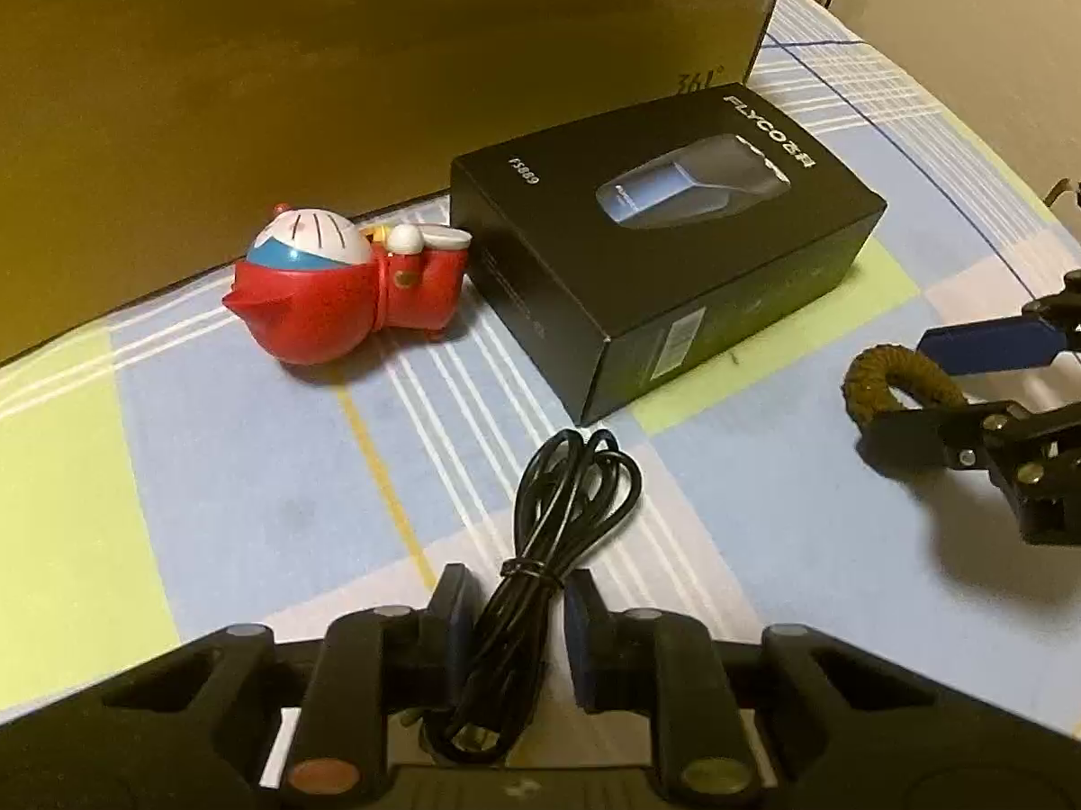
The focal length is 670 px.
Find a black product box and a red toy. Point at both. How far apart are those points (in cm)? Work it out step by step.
Black product box: pixel (636, 239), depth ≈ 17.6 cm
Red toy: pixel (316, 280), depth ≈ 16.7 cm
Offset in the image plane ≈ 8.5 cm
Depth offset = 17.6 - 16.7 = 0.9 cm
Straight-line distance = √(offset in the image plane² + depth offset²) = √(8.5² + 0.9²) = 8.5 cm
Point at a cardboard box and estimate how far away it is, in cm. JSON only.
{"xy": [116, 52], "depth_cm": 12.7}
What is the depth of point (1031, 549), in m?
0.187
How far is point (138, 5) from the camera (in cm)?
11.9
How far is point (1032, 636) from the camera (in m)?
0.172
